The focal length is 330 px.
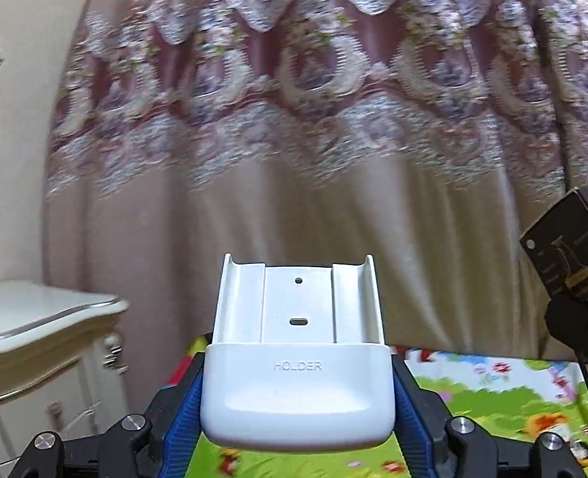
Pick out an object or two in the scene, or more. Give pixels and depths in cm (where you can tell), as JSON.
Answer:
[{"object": "black box", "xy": [584, 256]}, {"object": "white plastic holder", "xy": [298, 384], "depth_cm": 9.6}, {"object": "pink lace-trimmed curtain", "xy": [356, 118]}]

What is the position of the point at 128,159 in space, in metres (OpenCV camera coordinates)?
(-0.392, -0.198, 0.697)

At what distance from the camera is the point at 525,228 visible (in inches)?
23.34

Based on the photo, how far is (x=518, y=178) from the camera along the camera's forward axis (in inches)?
23.18

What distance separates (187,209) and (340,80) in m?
0.434

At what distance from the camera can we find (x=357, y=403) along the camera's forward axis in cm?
9.1

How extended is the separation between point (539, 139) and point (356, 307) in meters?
0.674

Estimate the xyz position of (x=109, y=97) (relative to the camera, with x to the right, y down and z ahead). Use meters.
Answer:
(-0.454, -0.362, 0.669)

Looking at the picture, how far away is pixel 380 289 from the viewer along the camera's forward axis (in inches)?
27.34

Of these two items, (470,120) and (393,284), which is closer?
(470,120)

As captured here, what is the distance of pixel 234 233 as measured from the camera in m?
0.732

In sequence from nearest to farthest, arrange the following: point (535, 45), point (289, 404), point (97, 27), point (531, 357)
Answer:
1. point (289, 404)
2. point (535, 45)
3. point (531, 357)
4. point (97, 27)

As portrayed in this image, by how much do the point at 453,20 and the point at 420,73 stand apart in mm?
160

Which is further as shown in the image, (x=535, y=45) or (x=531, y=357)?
(x=531, y=357)

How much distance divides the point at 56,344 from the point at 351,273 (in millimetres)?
492

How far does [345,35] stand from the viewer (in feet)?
2.046

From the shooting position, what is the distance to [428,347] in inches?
27.63

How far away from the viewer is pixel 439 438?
69 millimetres
